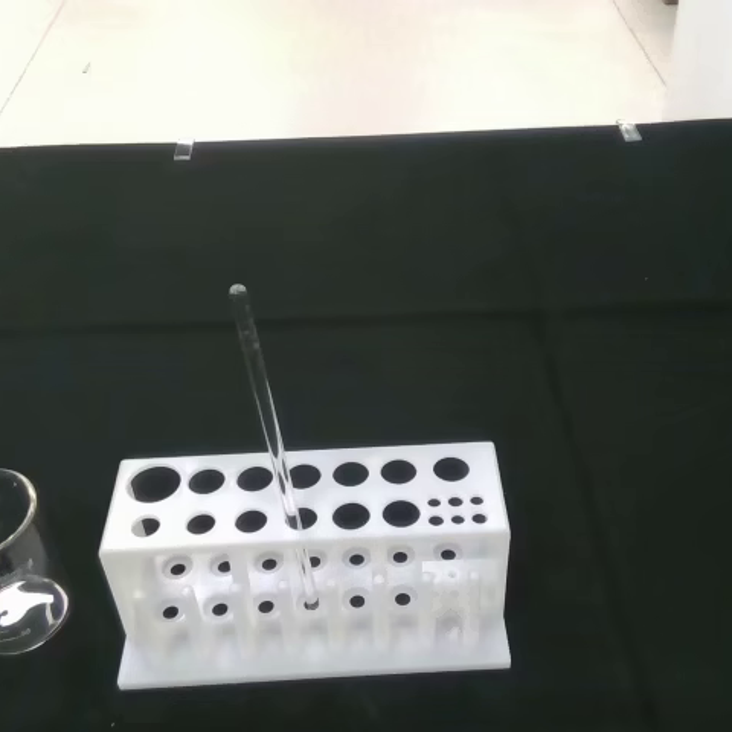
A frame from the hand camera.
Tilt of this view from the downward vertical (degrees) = 50
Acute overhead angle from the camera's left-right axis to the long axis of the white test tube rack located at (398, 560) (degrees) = 0
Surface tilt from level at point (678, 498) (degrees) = 0
